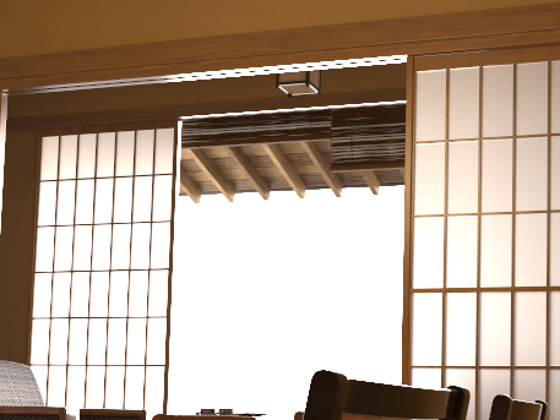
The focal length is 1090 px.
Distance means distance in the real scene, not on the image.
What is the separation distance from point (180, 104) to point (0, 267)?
1.55 m

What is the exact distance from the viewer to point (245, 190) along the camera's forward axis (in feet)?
27.6

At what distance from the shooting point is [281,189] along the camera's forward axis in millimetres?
8311

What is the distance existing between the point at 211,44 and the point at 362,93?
1707 mm

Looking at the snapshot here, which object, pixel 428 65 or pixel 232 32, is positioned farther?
pixel 232 32

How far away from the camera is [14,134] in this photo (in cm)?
711

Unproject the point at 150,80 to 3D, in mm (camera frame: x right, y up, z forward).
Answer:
(-555, 554, 4839)

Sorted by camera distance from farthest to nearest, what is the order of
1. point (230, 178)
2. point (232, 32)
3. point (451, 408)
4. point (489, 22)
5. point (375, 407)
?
1. point (230, 178)
2. point (232, 32)
3. point (489, 22)
4. point (451, 408)
5. point (375, 407)

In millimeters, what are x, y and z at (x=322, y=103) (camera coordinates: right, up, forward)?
(250, 605, 6306)

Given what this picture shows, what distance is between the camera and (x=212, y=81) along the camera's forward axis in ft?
21.7

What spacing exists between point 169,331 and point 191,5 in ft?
7.52

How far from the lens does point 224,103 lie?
21.5 ft

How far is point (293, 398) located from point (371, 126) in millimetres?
6819

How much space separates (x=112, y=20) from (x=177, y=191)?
71.8 inches

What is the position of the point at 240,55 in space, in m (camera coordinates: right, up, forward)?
(-0.16, 0.63, 4.62)

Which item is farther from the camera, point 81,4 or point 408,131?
point 81,4

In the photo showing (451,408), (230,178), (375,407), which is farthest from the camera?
(230,178)

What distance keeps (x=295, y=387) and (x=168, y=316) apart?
6.30 meters

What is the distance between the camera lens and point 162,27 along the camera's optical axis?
481 cm

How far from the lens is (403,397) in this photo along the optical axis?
1.30 metres

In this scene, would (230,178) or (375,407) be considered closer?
(375,407)

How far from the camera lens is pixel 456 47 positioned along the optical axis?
4.28m

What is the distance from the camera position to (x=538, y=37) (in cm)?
416
